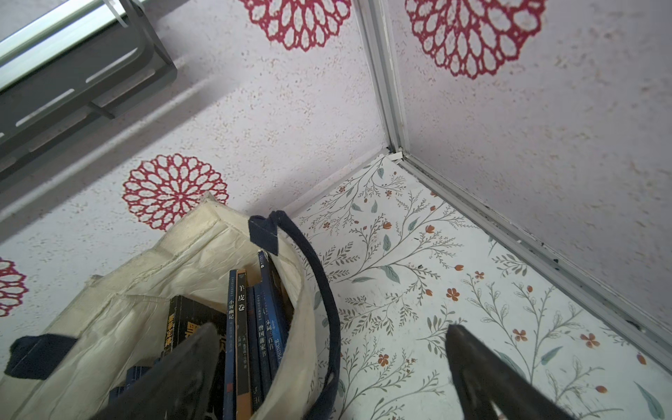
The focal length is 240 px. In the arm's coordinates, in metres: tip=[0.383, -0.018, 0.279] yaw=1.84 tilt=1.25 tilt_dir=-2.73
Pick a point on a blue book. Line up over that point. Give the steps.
Blue book: pixel (229, 362)
Where the gripper would land: (425, 407)
Error right in the picture ~ -0.174 m
Error up in the picture ~ 0.027 m
Picture right, in the arm's axes = (cos(yaw), sin(yaw)) = (cos(1.84), sin(1.84)) = (-0.266, 0.964)
Picture up, in the arm's axes = (-sin(yaw), cos(yaw)) = (-0.964, -0.266)
Move = error right * picture right + error up * picture up = -0.174 * (-0.266, 0.964) + 0.027 * (-0.964, -0.266) = (0.020, -0.175) m
New position = tip + move = (0.383, -0.018) + (0.020, -0.175) = (0.403, -0.193) m
Distance to move = sqrt(0.020**2 + (-0.175)**2) = 0.176 m
Already lined up (within 0.02 m)? 0.176 >= 0.02, so no
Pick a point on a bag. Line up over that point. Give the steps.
Bag: pixel (115, 315)
Where the gripper would land: (425, 407)
Error right in the picture ~ -0.289 m
Error up in the picture ~ 0.064 m
Picture right, in the arm's axes = (cos(yaw), sin(yaw)) = (cos(1.84), sin(1.84)) = (-0.266, 0.964)
Picture up, in the arm's axes = (-sin(yaw), cos(yaw)) = (-0.964, -0.266)
Move = error right * picture right + error up * picture up = -0.289 * (-0.266, 0.964) + 0.064 * (-0.964, -0.266) = (0.015, -0.296) m
New position = tip + move = (0.383, -0.018) + (0.015, -0.296) = (0.398, -0.314) m
Distance to move = sqrt(0.015**2 + (-0.296)**2) = 0.296 m
Already lined up (within 0.02 m)? 0.296 >= 0.02, so no
